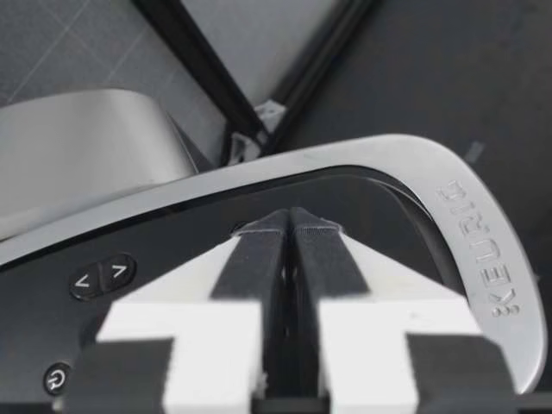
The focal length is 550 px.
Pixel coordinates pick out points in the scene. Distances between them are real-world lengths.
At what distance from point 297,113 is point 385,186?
1.191 ft

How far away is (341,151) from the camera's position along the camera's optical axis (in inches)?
6.07

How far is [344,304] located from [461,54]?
44.6 centimetres

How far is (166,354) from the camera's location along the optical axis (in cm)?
5.9

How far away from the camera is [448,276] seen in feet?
0.47

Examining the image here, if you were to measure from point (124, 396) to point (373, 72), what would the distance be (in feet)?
1.53

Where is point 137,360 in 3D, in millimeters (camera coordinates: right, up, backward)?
(-16, -16, -58)

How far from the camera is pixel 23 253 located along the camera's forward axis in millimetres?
155

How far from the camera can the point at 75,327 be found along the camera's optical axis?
142 mm

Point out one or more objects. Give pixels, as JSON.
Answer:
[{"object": "dark lid", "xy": [172, 259]}]

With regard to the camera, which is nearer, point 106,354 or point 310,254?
point 106,354

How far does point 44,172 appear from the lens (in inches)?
6.93

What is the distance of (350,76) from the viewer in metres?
0.50

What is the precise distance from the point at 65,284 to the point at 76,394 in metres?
0.10

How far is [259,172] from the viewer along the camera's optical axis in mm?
156

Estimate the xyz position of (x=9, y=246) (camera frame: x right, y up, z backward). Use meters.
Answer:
(-0.081, -0.012, -0.157)

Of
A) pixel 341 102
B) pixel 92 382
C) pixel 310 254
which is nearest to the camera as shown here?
pixel 92 382

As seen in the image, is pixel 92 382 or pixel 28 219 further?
pixel 28 219
